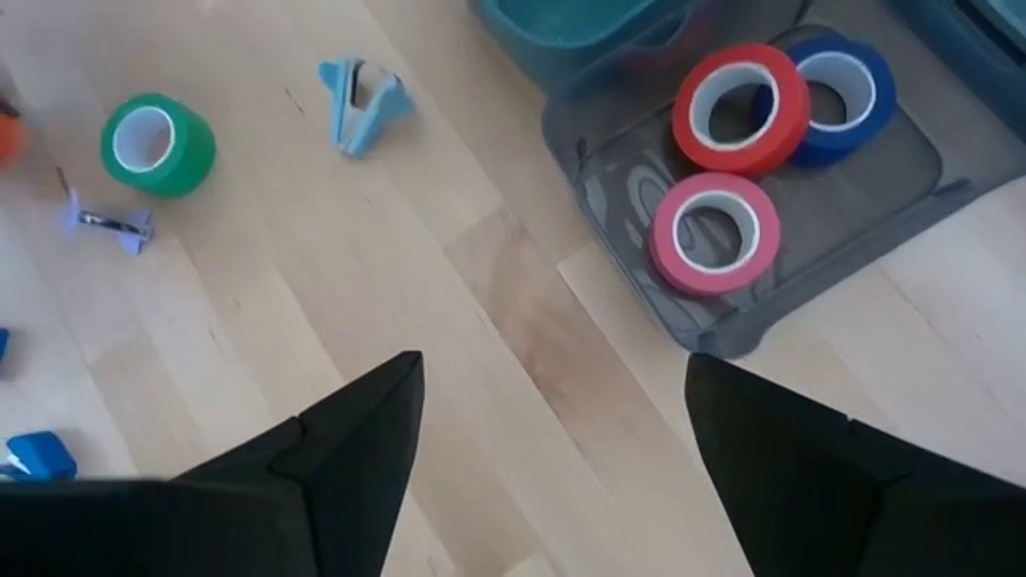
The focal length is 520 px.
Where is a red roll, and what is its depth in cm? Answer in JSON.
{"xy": [743, 64], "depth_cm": 25.8}
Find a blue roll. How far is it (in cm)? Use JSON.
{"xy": [839, 63], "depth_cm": 26.7}
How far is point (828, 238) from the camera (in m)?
0.280
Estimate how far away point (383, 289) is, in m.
0.314
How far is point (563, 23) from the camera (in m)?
0.316
